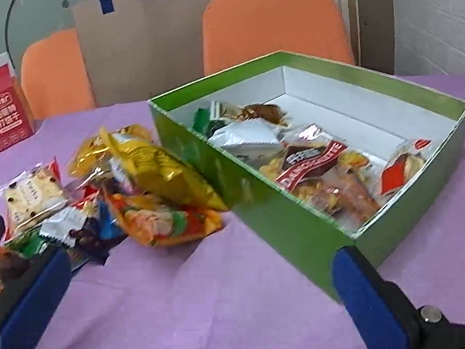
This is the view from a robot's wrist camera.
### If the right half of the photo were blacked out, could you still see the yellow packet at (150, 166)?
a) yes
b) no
a

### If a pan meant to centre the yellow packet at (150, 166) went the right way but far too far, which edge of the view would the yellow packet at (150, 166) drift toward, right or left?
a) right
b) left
a

